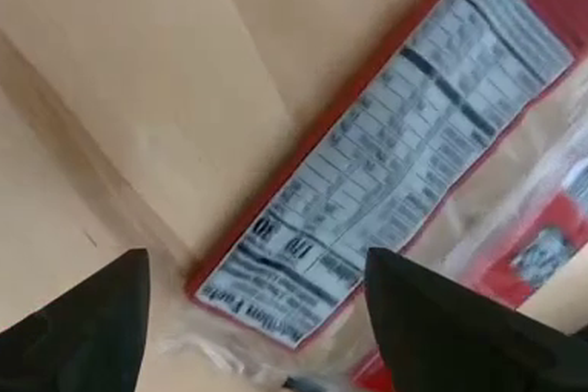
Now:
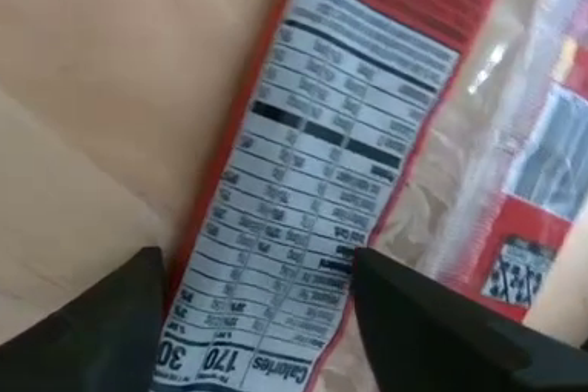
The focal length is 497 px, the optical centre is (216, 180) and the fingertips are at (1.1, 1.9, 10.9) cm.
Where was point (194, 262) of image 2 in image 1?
[311, 160]
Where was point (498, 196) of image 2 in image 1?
[555, 188]
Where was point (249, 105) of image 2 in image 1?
[400, 47]
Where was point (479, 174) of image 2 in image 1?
[548, 166]
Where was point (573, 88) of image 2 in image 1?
out of view
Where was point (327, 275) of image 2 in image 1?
[408, 207]
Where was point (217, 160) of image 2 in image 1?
[361, 84]
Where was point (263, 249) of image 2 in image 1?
[368, 167]
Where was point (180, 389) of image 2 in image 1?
[260, 260]
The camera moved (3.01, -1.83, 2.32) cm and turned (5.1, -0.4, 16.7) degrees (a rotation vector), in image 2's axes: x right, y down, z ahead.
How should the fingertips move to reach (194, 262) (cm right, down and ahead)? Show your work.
Same point in image 1: (311, 160)
Lens distortion: small
Without the rotation = (311, 160) rotated by (-5.1, 0.4, -16.7) degrees = (311, 177)
Shift in x = 311 - 194 = 117 px
Pixels from centre = 311 - 216 = 95 px
Depth = (focal length * move right - pixels from centre * move ahead) / shift = (497 * 3.01 - 95 * 2.32) / 117 = (1495.97 - 220.4) / 117 = 1275.57 / 117 = 10.9 cm
Right of the camera = (x - centre x) * depth / focal length = (194 - 216) * 10.9 / 497 = -0.5 cm
Down from the camera = (y - centre y) * depth / focal length = (262 - 180) * 10.9 / 497 = 1.8 cm
Offset = (right, down, depth) - fingertips = (-0.5, 1.8, 10.9) - (1.1, 1.9, 10.9) = (-1.6, -0.1, 0.0) cm
Between the fingers? yes
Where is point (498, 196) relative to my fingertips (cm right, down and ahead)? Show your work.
Same point in image 1: (555, 188)
Lens distortion: small
Without the rotation = (555, 188) rotated by (-5.1, 0.4, -16.7) degrees = (553, 133)
Shift in y = 133 - 196 = -63 px
Pixels from centre = 133 - 180 = -47 px
Depth = (focal length * move down - pixels from centre * move ahead) / shift = (497 * (-1.83) - (-47) * 2.32) / (-63) = (-909.51 - (-109.04)) / (-63) = -800.47 / (-63) = 12.7 cm
Right of the camera = (x - centre x) * depth / focal length = (498 - 216) * 12.7 / 497 = 7.2 cm
Down from the camera = (y - centre y) * depth / focal length = (196 - 180) * 12.7 / 497 = 0.4 cm
Offset = (right, down, depth) - fingertips = (7.2, 0.4, 12.7) - (1.1, 1.9, 10.9) = (6.1, -1.5, 1.8) cm
Between the fingers? no
